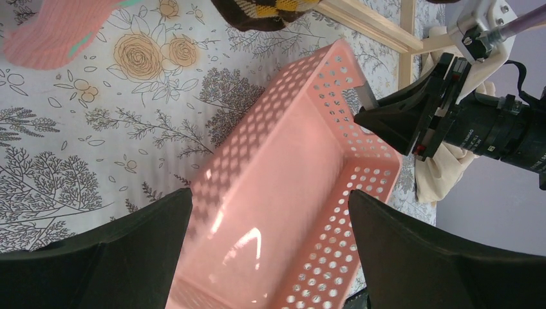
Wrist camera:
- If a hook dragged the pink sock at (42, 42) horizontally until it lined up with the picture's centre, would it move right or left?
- Right.
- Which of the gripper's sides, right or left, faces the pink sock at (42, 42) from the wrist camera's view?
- Left.
